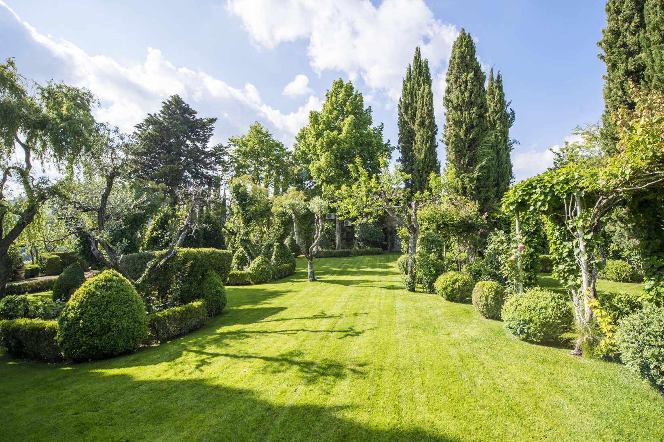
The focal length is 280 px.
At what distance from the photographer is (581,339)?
5.41 m

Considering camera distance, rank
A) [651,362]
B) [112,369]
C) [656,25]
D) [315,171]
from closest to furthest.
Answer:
[651,362], [112,369], [656,25], [315,171]

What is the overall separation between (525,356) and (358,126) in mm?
25548

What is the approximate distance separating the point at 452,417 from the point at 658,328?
3.35 m

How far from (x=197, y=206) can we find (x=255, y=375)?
6256mm

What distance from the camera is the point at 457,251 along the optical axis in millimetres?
13507

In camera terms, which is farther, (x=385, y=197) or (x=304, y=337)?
(x=385, y=197)

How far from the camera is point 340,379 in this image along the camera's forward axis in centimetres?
507

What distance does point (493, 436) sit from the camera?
11.4ft

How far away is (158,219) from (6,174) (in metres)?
5.85

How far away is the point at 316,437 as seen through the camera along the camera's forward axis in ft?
12.1

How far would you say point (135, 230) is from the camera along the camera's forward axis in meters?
17.7

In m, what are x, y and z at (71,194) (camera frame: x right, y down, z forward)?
(-8.79, -0.97, 10.37)

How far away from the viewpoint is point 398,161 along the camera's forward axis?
2962cm

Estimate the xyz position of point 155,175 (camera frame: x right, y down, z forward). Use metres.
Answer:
(-16.37, -4.44, 27.90)

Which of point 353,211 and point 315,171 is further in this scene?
point 315,171

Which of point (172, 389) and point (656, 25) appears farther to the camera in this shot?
point (656, 25)

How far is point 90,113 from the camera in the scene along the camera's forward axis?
14281 mm

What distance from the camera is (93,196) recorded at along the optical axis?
32.4 ft

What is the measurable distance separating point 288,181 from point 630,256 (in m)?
27.4

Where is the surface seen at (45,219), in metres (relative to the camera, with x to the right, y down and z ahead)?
(-13.97, -0.14, 15.12)

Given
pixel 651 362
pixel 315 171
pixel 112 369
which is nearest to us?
pixel 651 362

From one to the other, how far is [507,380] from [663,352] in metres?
2.15
